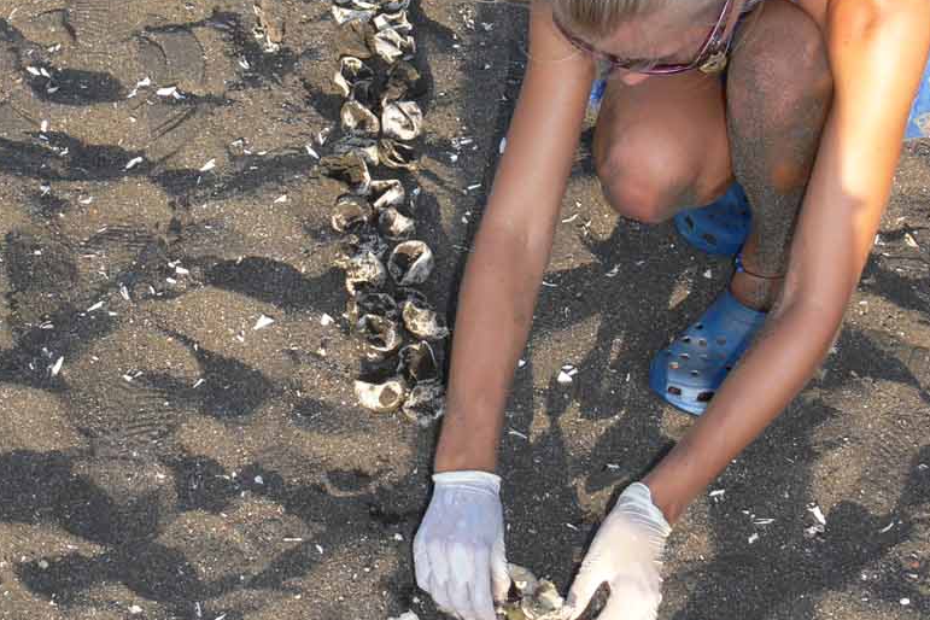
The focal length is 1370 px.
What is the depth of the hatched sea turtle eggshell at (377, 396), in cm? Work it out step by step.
Endpoints: (354, 395), (407, 393)
Real size ≈ 9.8 cm
Apparent size = √((407 − 354)² + (395 − 393)²) = 53 px
Depth = focal length × real size / apparent size = 1370 × 9.8 / 53 = 253.3 cm
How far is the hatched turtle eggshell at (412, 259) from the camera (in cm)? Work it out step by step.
Endpoints: (409, 238), (409, 286)
Real size ≈ 9.8 cm
Apparent size = 286 − 238 = 48 px
Depth = focal length × real size / apparent size = 1370 × 9.8 / 48 = 279.7 cm
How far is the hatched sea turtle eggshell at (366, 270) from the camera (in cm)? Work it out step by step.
Endpoints: (344, 279), (385, 266)
Real size ≈ 8.6 cm
Apparent size = √((385 − 344)² + (279 − 266)²) = 43 px
Depth = focal length × real size / apparent size = 1370 × 8.6 / 43 = 274.0 cm
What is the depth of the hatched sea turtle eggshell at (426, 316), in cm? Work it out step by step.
Endpoints: (402, 303), (443, 339)
Real size ≈ 10.6 cm
Apparent size = √((443 − 402)² + (339 − 303)²) = 55 px
Depth = focal length × real size / apparent size = 1370 × 10.6 / 55 = 264.0 cm
